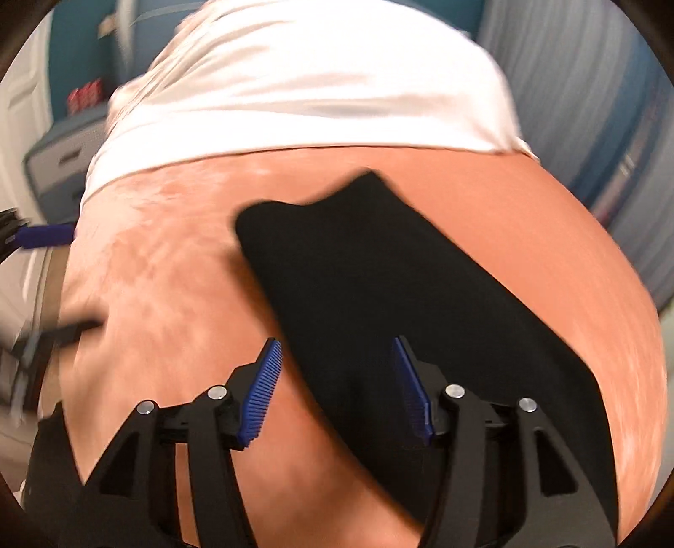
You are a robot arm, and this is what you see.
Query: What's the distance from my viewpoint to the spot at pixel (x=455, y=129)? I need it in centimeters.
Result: I'd say 59.4 cm.
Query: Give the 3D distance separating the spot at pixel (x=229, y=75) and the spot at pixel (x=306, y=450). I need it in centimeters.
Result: Close to 64.4 cm.
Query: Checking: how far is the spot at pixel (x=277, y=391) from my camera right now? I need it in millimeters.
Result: 141 mm or so.
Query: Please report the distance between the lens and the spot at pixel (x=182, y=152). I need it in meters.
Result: Around 0.290 m.
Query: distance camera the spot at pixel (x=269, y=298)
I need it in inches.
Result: Its depth is about 7.0 in.
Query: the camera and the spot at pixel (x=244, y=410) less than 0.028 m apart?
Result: no
